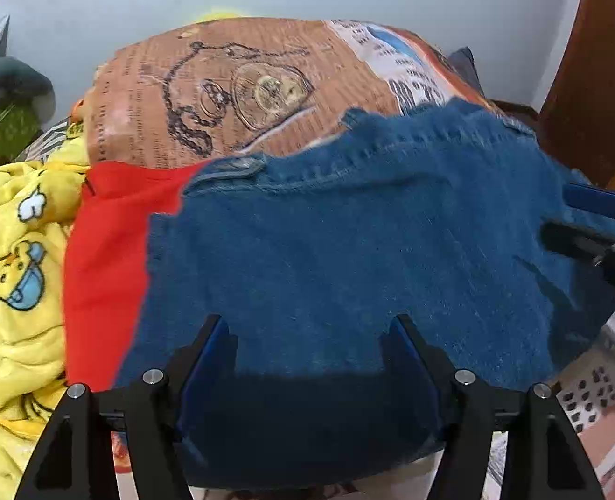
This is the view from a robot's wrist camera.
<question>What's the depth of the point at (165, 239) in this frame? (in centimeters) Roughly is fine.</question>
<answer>18</answer>
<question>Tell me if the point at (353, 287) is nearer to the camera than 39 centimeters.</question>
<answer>yes</answer>
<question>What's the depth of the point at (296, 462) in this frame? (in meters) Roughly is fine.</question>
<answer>0.11</answer>
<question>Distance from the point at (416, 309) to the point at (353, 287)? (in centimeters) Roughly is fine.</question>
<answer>4</answer>
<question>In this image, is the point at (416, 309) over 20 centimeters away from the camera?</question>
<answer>no</answer>
